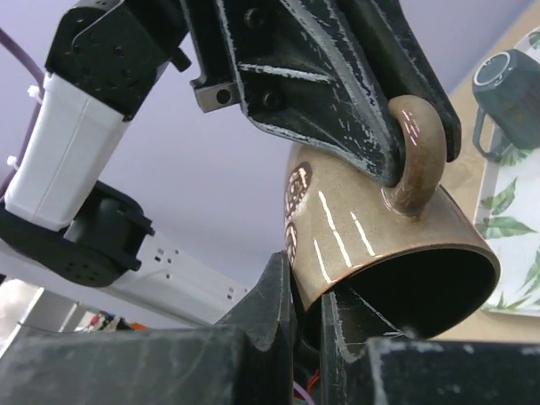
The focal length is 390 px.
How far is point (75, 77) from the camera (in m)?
0.24
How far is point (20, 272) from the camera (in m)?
0.70
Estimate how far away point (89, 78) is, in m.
0.24
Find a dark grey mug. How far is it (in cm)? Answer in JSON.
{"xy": [513, 83], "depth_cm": 43.2}
